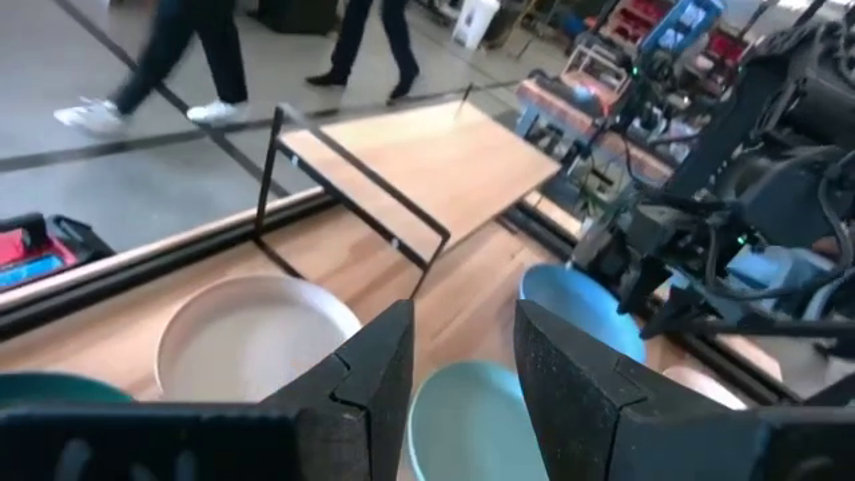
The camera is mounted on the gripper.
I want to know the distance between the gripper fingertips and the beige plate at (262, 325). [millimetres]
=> Close to 369 millimetres.
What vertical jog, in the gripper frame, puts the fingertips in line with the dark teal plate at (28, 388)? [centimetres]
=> You'd move 14.0 centimetres down.
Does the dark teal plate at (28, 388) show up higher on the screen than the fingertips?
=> No.
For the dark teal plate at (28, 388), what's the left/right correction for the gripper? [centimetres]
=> Approximately 28.9 centimetres to the left.
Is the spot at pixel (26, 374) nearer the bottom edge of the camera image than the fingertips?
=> Yes.
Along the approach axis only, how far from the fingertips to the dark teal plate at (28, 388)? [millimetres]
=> 147 millimetres from the fingertips.
